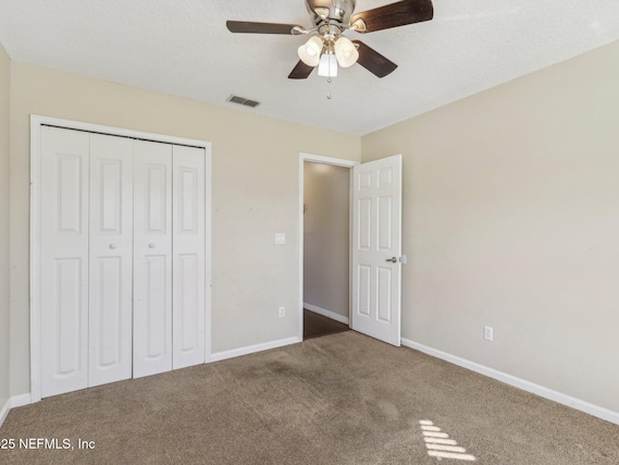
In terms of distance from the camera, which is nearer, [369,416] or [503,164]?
[369,416]

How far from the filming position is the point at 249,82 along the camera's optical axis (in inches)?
108

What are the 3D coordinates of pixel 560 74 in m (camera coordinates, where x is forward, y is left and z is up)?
(2.33, -1.83, 1.15)

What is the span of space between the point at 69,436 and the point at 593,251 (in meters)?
3.57

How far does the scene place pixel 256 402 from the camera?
95.3 inches

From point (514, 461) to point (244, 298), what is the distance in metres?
2.48

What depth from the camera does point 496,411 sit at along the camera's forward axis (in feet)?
7.35

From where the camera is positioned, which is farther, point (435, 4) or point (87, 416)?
point (87, 416)

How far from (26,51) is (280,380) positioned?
9.90 ft

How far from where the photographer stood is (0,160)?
222cm

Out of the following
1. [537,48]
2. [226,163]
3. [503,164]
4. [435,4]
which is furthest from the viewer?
[226,163]

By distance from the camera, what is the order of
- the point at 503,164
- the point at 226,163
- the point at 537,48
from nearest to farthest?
the point at 537,48
the point at 503,164
the point at 226,163

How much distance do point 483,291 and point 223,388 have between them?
2.32 metres

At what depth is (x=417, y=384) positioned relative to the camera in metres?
2.64

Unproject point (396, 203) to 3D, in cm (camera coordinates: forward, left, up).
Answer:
(347, -93, 31)

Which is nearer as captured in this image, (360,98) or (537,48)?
(537,48)

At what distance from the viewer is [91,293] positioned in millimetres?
2679

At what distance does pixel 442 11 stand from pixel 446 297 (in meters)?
2.35

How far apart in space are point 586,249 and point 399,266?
1.58 metres

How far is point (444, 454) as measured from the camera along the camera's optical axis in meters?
1.82

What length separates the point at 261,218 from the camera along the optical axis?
3489 mm

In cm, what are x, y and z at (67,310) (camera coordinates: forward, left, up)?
(260, 183, -60)

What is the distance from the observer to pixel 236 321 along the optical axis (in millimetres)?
3341
